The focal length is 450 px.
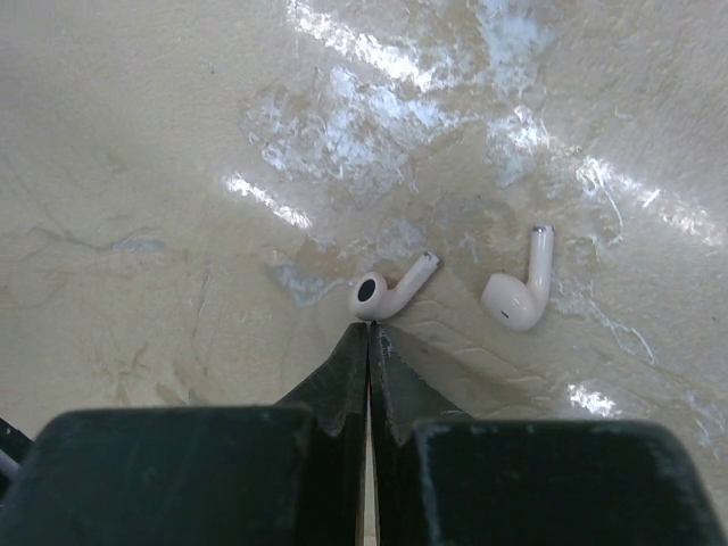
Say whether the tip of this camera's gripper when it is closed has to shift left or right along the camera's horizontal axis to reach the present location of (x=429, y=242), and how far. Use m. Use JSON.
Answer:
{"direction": "right", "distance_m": 0.019}

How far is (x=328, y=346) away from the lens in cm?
15.8

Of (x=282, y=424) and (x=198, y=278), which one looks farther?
(x=198, y=278)

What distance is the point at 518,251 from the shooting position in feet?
0.442

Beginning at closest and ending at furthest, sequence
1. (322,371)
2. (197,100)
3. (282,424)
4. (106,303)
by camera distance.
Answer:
(282,424)
(322,371)
(197,100)
(106,303)

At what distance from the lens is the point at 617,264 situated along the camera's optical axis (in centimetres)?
12.8

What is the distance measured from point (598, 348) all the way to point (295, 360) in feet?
0.330

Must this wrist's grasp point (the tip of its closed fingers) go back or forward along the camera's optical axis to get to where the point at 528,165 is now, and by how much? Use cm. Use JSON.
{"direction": "back", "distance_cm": 2.0}

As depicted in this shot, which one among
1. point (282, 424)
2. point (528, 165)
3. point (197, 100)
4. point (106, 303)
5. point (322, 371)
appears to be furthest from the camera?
point (106, 303)

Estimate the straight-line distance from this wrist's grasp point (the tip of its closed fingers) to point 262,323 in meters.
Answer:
0.042

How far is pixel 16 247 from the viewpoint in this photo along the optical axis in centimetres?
19.0

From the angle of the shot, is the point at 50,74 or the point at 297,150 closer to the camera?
the point at 297,150

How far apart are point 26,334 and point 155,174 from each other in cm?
10.3

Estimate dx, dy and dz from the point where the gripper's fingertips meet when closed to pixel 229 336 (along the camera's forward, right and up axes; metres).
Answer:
(0.019, -0.053, -0.003)

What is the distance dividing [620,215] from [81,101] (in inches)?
7.56

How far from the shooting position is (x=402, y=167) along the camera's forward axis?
0.458 ft

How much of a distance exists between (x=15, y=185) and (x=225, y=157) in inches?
4.00

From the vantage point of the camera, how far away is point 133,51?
0.518ft

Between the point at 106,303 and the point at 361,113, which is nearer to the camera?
the point at 361,113

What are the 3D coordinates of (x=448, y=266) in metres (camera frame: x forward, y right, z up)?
(0.141, 0.024, 0.004)

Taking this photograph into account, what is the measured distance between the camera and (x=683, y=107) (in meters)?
0.117

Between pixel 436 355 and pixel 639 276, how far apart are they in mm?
65

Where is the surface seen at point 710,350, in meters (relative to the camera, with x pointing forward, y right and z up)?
(0.125, 0.096, -0.020)

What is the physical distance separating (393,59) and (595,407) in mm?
123

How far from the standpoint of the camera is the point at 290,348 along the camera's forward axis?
16.2 centimetres

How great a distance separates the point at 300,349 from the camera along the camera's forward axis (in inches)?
6.34

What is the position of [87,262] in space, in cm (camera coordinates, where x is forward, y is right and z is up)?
(18.1, -11.7, 0.7)
